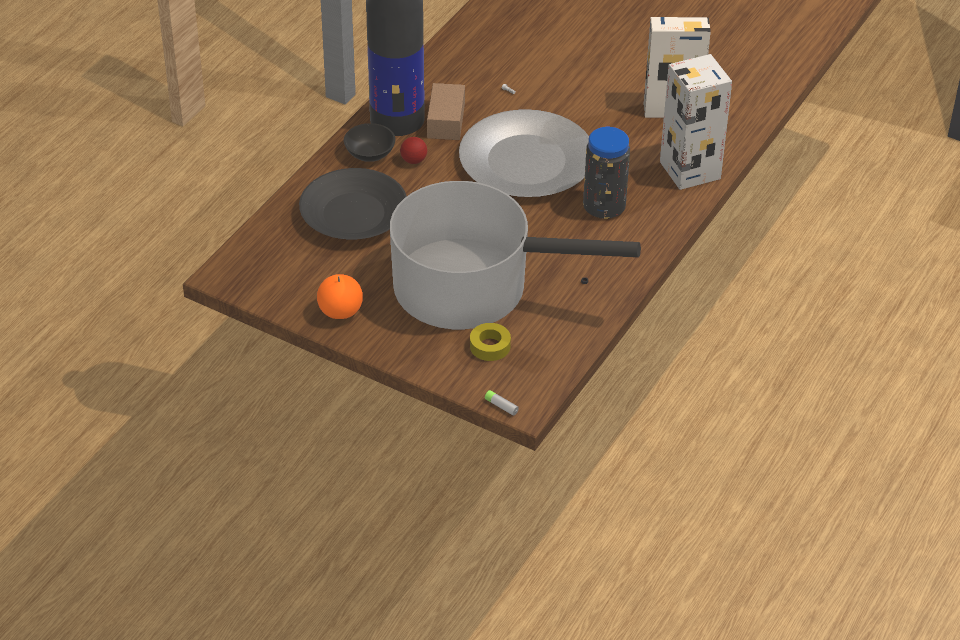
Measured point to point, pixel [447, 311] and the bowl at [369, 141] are 0.44 meters apart.
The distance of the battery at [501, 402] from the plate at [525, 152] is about 0.55 meters.
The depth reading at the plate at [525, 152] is 3.33 meters.
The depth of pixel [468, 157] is 3.30 meters.
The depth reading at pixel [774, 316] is 4.20 meters.
